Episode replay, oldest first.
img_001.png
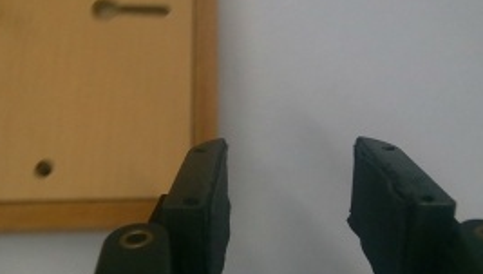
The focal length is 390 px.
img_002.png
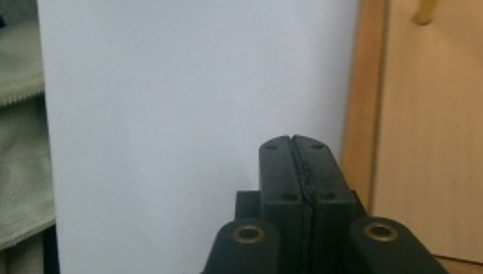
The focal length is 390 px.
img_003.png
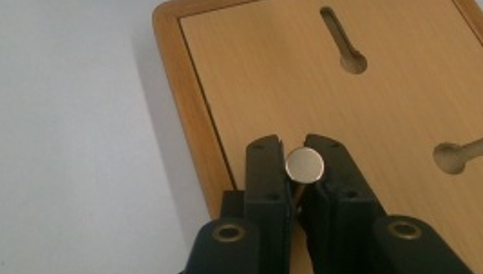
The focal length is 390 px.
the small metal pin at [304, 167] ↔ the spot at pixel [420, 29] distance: 4 inches
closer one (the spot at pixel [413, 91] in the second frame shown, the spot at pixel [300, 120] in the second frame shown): the spot at pixel [413, 91] in the second frame shown
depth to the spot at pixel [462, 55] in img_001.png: 8 inches
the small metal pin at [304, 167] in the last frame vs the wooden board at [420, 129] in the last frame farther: the wooden board
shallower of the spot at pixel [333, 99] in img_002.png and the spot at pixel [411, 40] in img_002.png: the spot at pixel [411, 40] in img_002.png
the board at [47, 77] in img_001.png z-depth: 6 inches
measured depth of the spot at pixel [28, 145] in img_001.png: 6 inches
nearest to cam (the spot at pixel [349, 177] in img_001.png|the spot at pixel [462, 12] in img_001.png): the spot at pixel [349, 177] in img_001.png
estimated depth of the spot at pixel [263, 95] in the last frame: 5 inches
